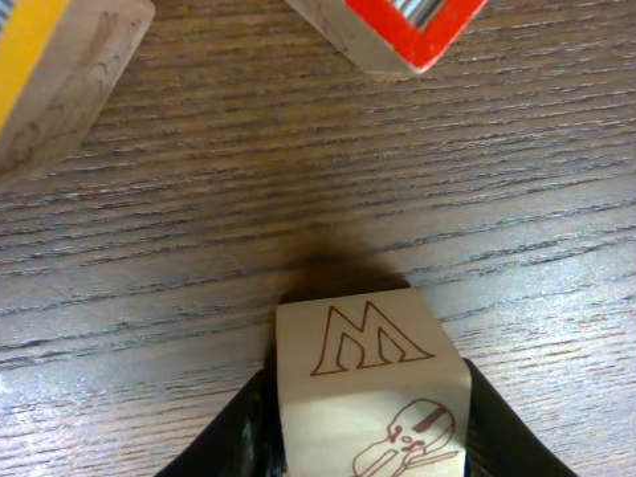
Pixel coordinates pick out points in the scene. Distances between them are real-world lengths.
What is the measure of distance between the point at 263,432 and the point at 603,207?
88 mm

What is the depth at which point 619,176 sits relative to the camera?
90 millimetres

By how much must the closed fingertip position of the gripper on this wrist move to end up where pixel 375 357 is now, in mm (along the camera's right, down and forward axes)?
(3, -13, -18)

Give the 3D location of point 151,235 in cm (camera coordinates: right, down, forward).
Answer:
(-3.1, -0.1, 8.5)

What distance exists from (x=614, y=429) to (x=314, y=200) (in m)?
0.114

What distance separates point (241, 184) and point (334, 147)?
0.061 ft

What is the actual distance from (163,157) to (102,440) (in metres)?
0.067

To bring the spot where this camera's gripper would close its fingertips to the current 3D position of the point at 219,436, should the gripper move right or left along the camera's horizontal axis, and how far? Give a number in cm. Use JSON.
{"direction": "left", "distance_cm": 2.3}

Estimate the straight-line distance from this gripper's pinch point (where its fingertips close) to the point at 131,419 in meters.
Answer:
0.049

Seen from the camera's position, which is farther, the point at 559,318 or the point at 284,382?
the point at 559,318

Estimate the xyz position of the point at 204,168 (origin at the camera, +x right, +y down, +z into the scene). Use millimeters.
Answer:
(-21, -13, 81)

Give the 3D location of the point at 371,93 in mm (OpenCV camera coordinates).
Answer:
(10, -27, 78)

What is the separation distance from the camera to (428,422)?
74mm

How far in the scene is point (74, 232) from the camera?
0.083 metres

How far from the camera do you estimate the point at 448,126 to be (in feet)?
0.271

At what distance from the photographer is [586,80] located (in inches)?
3.20

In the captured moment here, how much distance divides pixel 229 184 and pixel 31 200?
0.113 feet

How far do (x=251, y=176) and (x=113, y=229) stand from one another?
1.08 inches

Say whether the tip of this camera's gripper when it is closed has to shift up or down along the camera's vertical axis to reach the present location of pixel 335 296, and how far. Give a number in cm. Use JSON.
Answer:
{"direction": "up", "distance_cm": 2.1}

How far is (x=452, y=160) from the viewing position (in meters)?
0.085

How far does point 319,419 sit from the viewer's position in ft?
0.235

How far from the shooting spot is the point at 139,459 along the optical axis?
103 millimetres

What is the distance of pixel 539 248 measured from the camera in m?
0.094

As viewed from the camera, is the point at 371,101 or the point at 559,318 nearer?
the point at 371,101
